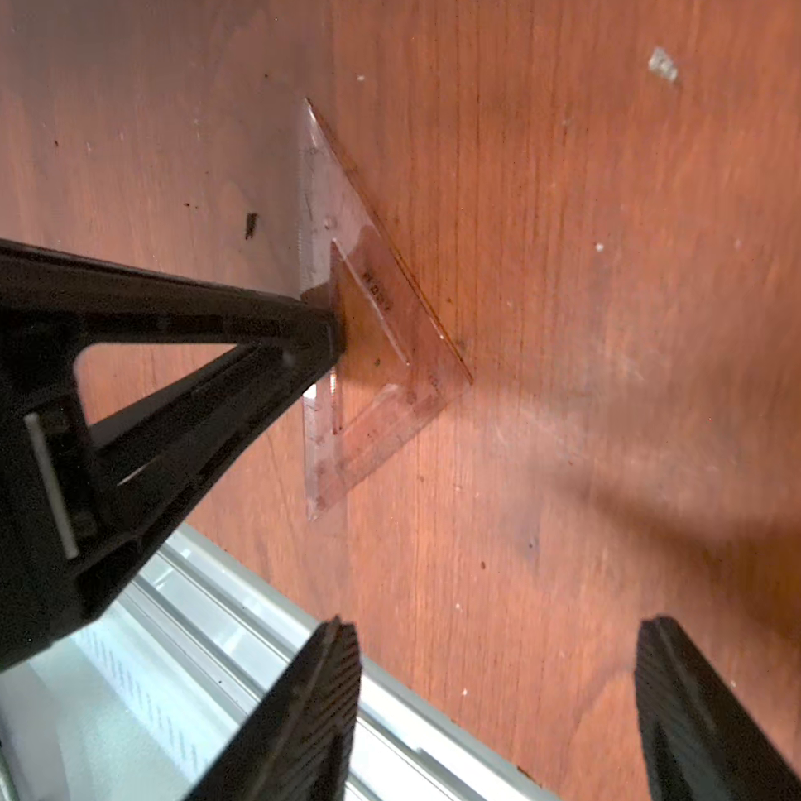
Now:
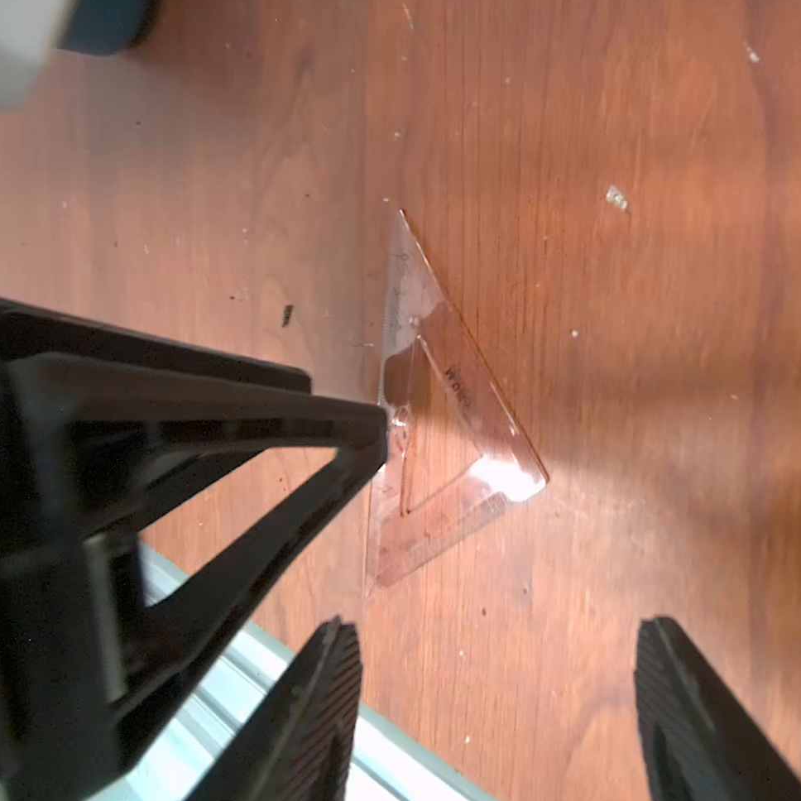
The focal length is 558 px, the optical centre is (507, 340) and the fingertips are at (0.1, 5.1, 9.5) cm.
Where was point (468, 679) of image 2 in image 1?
[466, 633]
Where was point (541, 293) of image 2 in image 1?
[557, 195]
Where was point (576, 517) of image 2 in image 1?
[591, 465]
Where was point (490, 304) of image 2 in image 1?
[492, 209]
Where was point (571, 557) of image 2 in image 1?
[585, 511]
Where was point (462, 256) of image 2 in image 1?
[457, 150]
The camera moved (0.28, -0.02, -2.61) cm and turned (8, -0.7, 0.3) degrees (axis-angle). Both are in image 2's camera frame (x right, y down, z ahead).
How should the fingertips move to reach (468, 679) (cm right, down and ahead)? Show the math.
Match in image 1: (466, 633)
Lens distortion: small
Without the rotation = (466, 633) rotated by (-8, 0.7, -0.3) degrees = (471, 741)
Shift in y = 741 - 679 = 62 px
Pixels from centre = 741 - 340 = 401 px
Depth = (focal length · move down - pixels from centre · move ahead) / shift = (558 · (-0.02) - 401 · (-2.61)) / 62 = (-11.16 - (-1046.61)) / 62 = 1035.45 / 62 = 16.7 cm
Right of the camera ≈ -1.2 cm
Down from the camera ≈ 9.4 cm
From the fingertips = (right, down, depth) - fingertips = (-1.2, 9.4, 16.7) - (0.1, 5.1, 9.5) = (-1.3, 4.3, 7.2) cm
Between the fingers? no
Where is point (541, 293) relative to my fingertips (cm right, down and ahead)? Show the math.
Match in image 1: (557, 195)
Lens distortion: small
Without the rotation = (557, 195) rotated by (-8, 0.7, -0.3) degrees = (562, 275)
Shift in x = 562 - 541 = 21 px
Pixels from centre = 562 - 507 = 55 px
Depth = (focal length · move right - pixels from centre · move ahead) / shift = (558 · 0.28 - 55 · (-2.61)) / 21 = (156.24 - (-143.55)) / 21 = 299.79 / 21 = 14.3 cm
Right of the camera = (x - centre x) · depth / focal length = (541 - 507) · 14.3 / 558 = 0.9 cm
Down from the camera = (y - centre y) · depth / focal length = (293 - 340) · 14.3 / 558 = -1.2 cm
From the fingertips = (right, down, depth) - fingertips = (0.9, -1.2, 14.3) - (0.1, 5.1, 9.5) = (0.8, -6.3, 4.8) cm
Between the fingers? no
